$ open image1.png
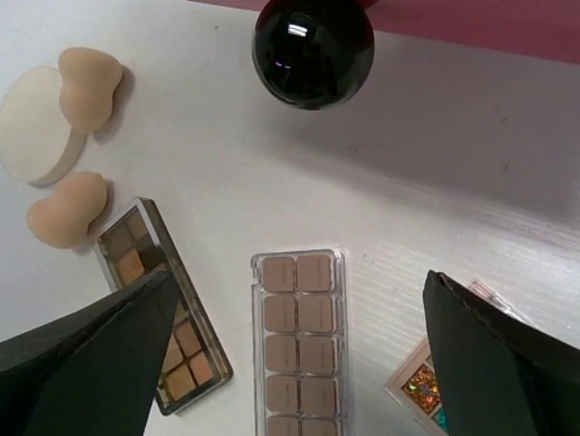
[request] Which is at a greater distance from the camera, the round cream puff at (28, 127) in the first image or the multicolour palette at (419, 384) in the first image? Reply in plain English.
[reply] the round cream puff
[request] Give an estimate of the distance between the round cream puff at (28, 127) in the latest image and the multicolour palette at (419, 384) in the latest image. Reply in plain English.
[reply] 332 mm or so.
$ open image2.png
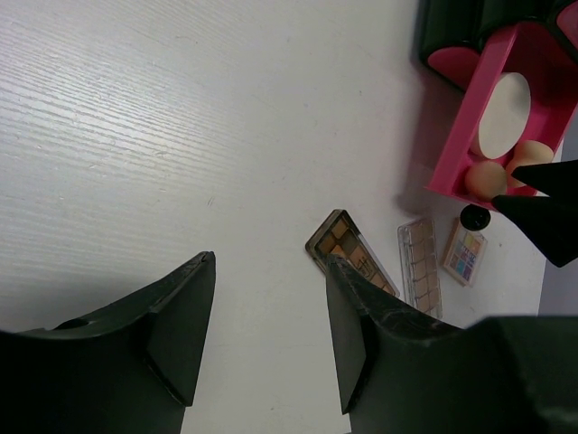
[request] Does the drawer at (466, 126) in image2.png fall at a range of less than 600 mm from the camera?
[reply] yes
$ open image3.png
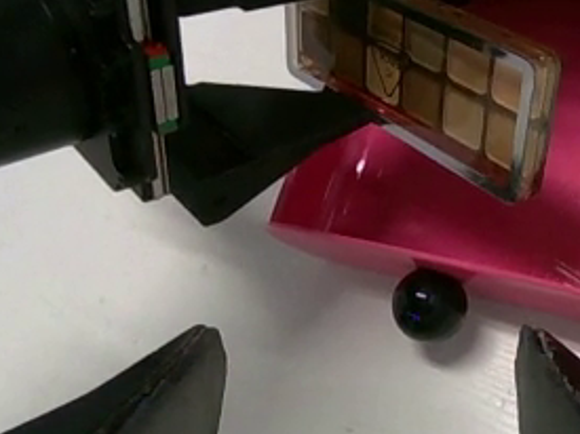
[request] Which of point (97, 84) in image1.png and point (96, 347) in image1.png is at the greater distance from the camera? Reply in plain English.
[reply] That's point (97, 84) in image1.png.
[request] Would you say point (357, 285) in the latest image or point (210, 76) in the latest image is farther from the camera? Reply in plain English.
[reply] point (210, 76) in the latest image
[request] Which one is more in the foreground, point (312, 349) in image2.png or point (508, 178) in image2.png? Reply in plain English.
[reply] It looks like point (312, 349) in image2.png is nearer.
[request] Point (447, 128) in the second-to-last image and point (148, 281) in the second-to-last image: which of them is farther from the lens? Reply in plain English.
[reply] Point (447, 128) in the second-to-last image is further.
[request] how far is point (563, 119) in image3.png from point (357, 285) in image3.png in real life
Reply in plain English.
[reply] Around 119 mm, point to point.
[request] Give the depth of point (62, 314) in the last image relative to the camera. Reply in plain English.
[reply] 487 mm.
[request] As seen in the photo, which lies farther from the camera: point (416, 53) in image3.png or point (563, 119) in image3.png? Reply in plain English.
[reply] Point (563, 119) in image3.png is the farther one.
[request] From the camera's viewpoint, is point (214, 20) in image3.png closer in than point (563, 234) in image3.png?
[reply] no
